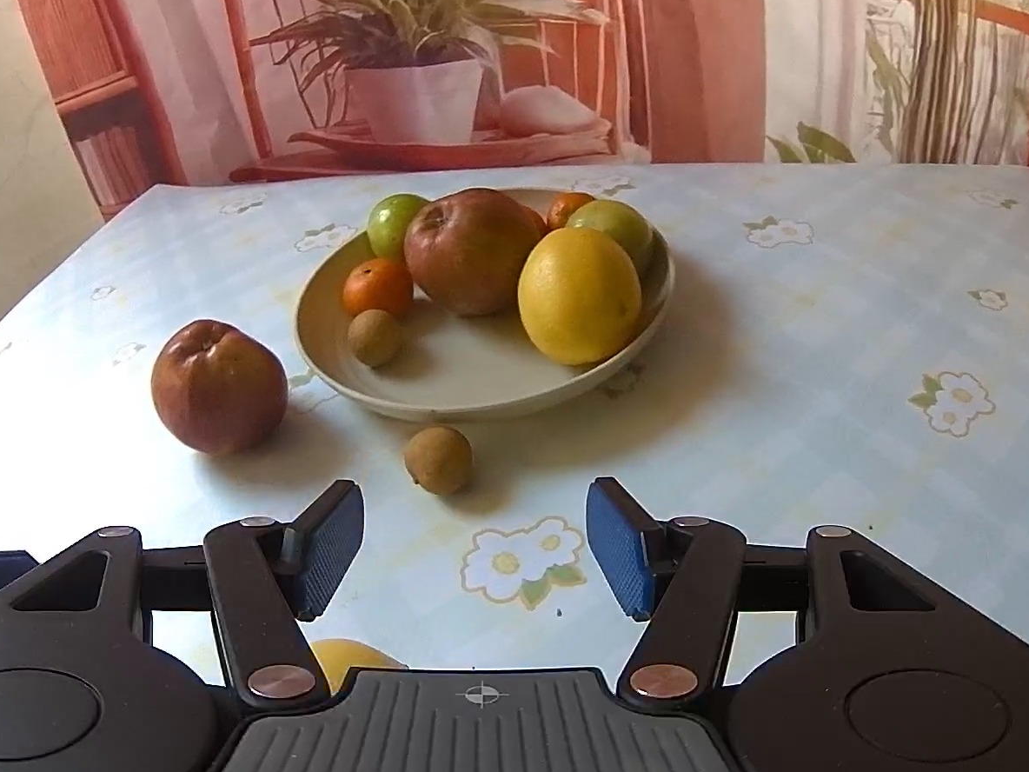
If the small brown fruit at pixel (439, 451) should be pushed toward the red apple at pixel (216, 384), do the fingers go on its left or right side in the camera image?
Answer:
Right
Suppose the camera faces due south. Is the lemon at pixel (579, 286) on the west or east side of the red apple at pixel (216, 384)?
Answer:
West
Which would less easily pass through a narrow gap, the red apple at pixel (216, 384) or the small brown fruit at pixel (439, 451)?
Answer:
The red apple
